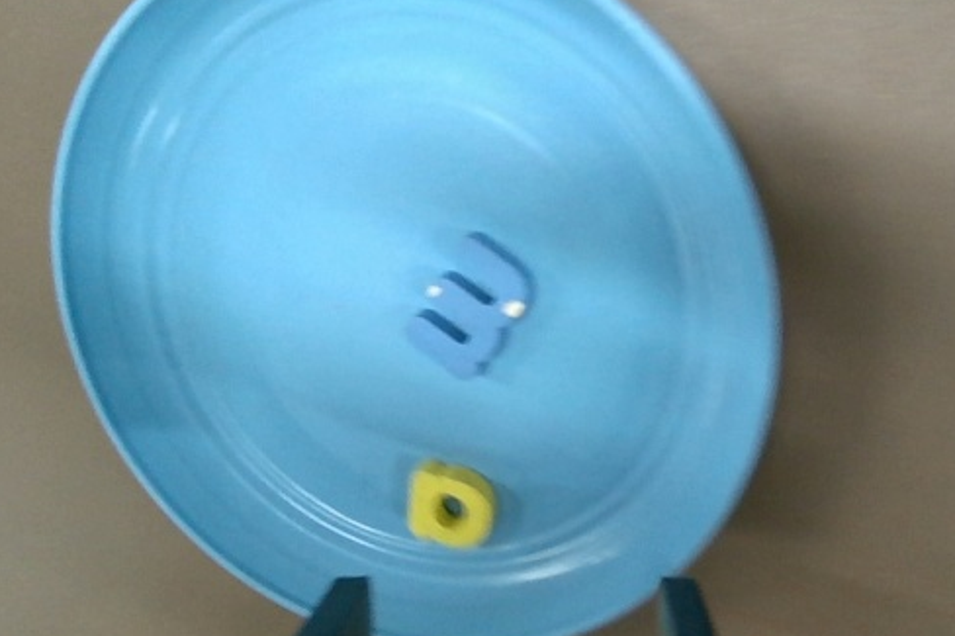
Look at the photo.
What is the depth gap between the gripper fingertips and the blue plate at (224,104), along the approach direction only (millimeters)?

43 millimeters

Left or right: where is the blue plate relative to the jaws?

Left

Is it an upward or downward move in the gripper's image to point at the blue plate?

Up

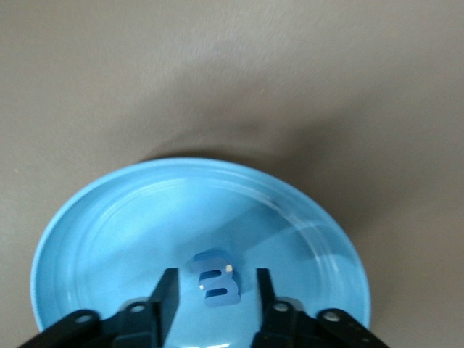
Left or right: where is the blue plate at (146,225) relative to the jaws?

Left

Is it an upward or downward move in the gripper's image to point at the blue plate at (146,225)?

Up

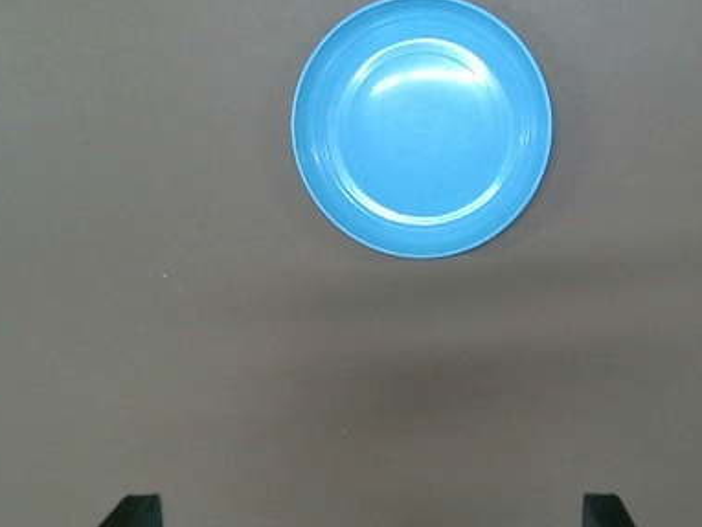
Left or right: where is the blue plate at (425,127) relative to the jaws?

Right

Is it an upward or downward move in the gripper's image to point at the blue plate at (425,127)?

Up

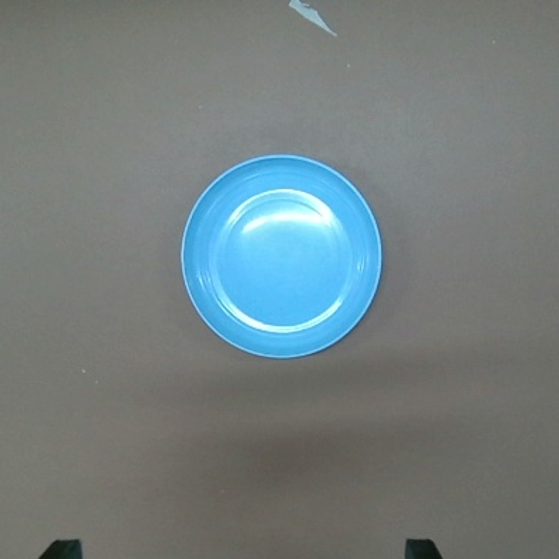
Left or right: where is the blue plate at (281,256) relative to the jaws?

Right

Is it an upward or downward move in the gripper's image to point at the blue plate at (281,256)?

Up

